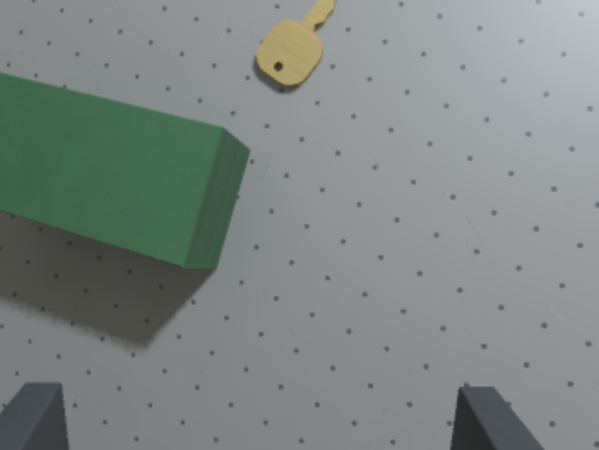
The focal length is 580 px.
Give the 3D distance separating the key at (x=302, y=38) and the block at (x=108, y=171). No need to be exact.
95 millimeters
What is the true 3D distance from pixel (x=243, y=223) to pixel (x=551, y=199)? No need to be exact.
119 millimeters
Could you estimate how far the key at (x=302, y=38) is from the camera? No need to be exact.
238 millimeters
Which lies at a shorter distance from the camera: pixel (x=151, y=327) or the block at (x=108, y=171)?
The block at (x=108, y=171)
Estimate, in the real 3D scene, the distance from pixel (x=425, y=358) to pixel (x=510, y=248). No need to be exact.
52 millimeters
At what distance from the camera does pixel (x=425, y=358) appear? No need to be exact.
224 millimeters
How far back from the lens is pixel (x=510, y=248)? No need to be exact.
222 millimeters
